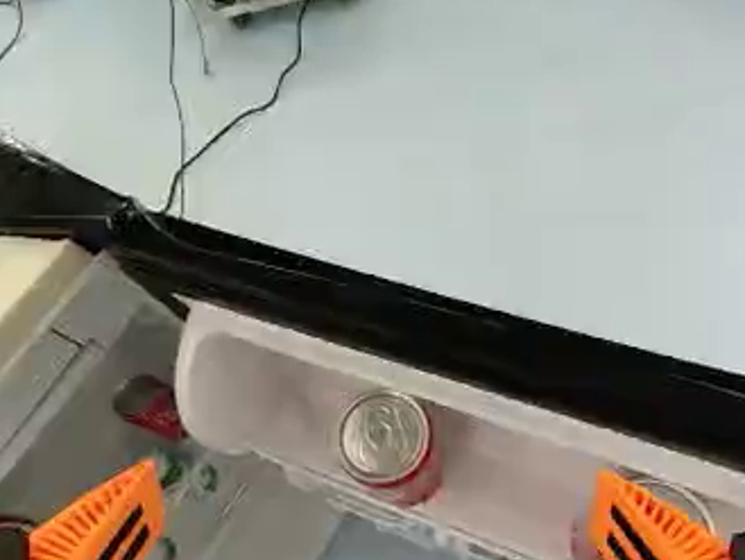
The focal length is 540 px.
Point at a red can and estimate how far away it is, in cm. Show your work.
Position in the image: (386, 434)
Opposite edges: (343, 460), (436, 439)
Span in pixels = √((436 - 343)² + (460 - 439)²) = 95 px
Physical span ≈ 5.3 cm
Depth = focal length × physical span / span in pixels = 540 × 5.3 / 95 = 30.1 cm
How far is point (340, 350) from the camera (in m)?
0.272
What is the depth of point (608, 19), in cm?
133.6
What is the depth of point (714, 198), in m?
1.106
